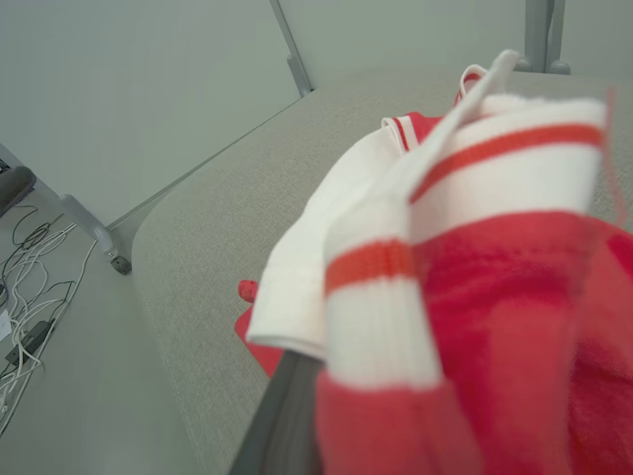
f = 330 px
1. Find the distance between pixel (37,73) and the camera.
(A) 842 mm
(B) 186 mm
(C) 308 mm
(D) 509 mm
(A)
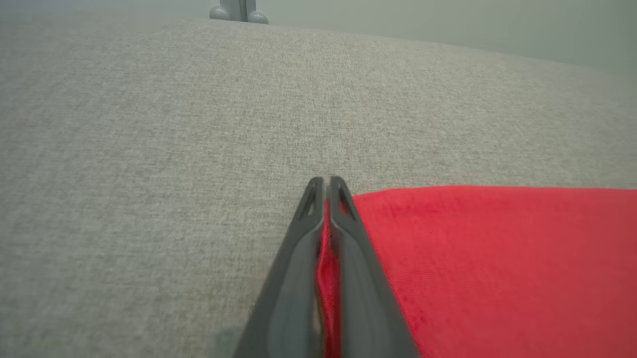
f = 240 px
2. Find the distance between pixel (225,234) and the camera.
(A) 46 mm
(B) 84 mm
(B)
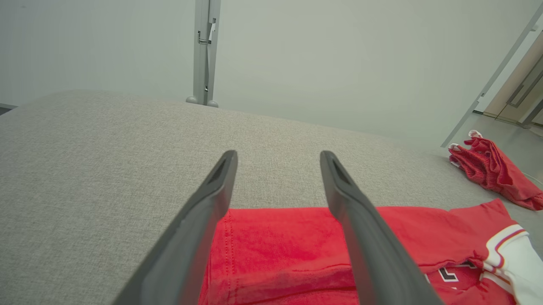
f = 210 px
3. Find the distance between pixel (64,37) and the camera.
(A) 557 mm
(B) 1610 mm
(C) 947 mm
(A)
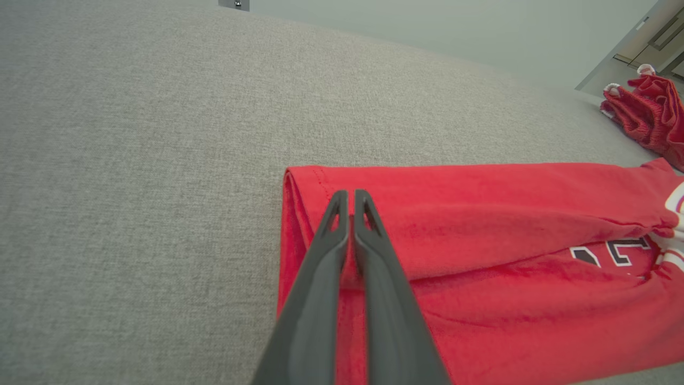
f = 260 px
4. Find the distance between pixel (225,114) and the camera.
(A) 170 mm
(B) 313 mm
(A)
